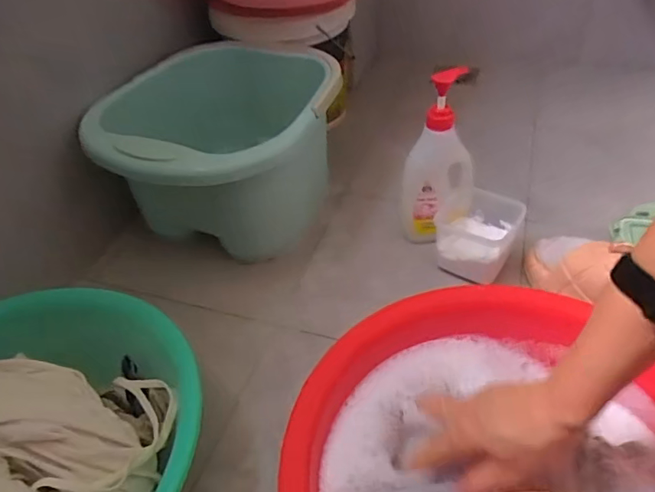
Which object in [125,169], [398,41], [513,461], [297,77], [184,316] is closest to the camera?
[513,461]

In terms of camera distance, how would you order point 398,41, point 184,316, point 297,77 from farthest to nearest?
point 398,41 → point 297,77 → point 184,316

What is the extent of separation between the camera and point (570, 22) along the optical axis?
4.037 feet

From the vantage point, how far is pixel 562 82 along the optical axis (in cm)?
120.3

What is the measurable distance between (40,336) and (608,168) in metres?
0.907

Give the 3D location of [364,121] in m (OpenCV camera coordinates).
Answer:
(0.075, -0.251, 1.034)

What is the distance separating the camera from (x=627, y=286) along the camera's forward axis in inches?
13.77

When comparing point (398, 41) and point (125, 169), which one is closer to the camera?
point (125, 169)

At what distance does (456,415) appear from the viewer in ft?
1.428

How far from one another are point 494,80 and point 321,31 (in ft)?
1.763

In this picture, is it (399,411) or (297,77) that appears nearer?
(399,411)

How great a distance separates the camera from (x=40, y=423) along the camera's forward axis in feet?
1.409

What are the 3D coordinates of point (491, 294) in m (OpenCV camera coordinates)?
(0.171, 0.050, 0.533)

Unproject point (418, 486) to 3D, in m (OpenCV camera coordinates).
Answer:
(0.079, 0.207, 0.443)

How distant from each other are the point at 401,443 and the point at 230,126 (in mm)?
615

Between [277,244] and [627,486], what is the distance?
20.45 inches

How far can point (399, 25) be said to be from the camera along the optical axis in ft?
3.637

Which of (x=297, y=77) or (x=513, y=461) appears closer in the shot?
(x=513, y=461)

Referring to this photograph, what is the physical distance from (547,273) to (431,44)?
2.315 feet

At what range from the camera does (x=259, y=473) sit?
536mm

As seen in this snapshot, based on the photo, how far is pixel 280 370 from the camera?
623 mm

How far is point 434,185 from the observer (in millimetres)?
731

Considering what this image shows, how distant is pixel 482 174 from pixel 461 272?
57.1 cm
